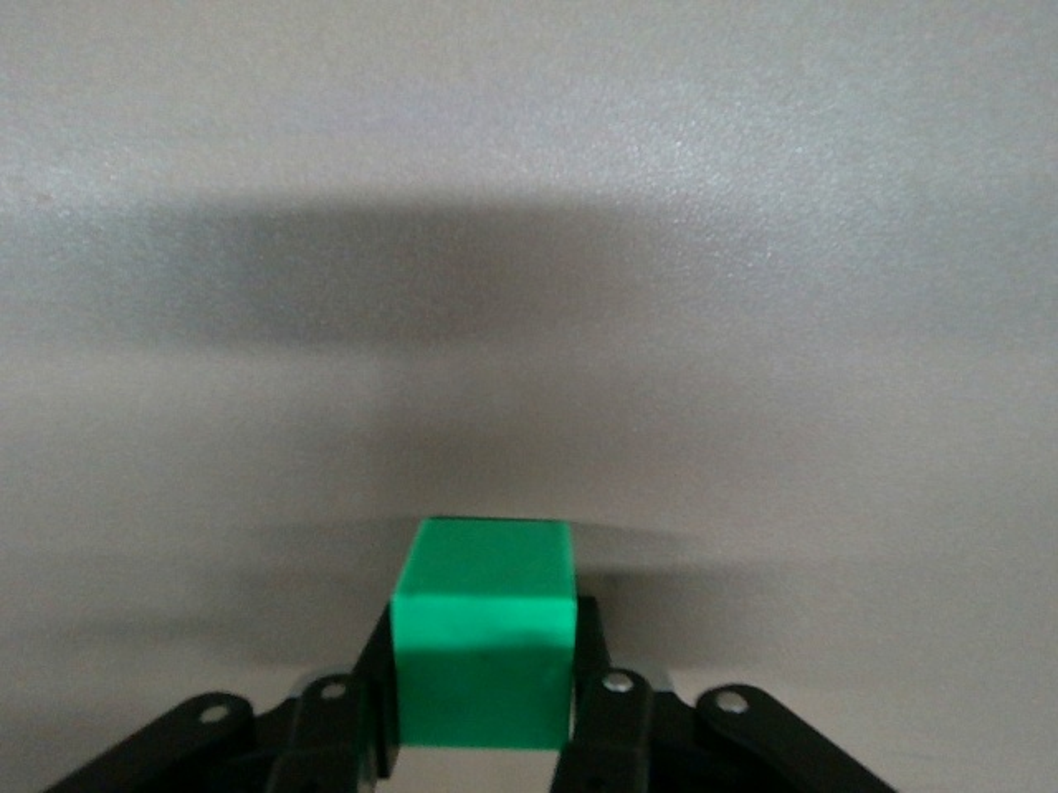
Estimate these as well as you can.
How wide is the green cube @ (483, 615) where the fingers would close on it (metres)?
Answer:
0.036
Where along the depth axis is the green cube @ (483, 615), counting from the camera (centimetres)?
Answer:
12.5
